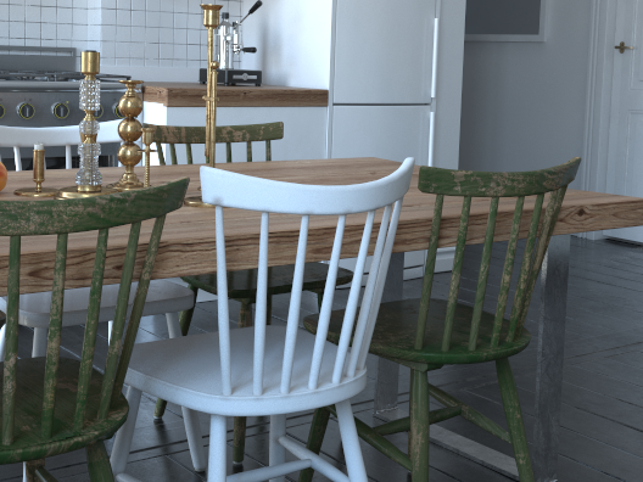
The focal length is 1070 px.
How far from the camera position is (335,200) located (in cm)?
177

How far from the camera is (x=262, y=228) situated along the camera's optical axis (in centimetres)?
176

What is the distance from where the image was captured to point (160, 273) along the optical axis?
1.75m

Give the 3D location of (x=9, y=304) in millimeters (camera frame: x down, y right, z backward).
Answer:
(89, -440, -1523)

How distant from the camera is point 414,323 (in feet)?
7.85

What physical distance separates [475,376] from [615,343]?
75 centimetres

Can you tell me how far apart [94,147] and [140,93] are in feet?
6.90

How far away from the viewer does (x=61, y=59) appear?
4.68 m

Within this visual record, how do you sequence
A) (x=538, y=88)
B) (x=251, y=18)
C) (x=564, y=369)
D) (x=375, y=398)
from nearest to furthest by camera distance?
1. (x=375, y=398)
2. (x=564, y=369)
3. (x=251, y=18)
4. (x=538, y=88)

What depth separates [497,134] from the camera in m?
6.87

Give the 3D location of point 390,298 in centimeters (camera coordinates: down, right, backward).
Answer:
(16, 20, -307)

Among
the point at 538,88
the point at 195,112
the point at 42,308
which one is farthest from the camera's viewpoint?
the point at 538,88

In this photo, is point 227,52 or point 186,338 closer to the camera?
point 186,338

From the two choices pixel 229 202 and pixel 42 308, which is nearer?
pixel 229 202

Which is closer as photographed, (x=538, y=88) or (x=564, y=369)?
(x=564, y=369)

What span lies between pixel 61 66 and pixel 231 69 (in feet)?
2.53

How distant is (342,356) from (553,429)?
932mm

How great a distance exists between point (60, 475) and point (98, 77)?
199 cm

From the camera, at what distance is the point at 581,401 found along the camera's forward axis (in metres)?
3.32

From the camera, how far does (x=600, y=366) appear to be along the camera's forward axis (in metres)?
3.69

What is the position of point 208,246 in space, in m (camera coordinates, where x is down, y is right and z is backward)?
(0.01, -0.19, -1.80)

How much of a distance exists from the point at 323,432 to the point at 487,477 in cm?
50

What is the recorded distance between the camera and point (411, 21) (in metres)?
4.75
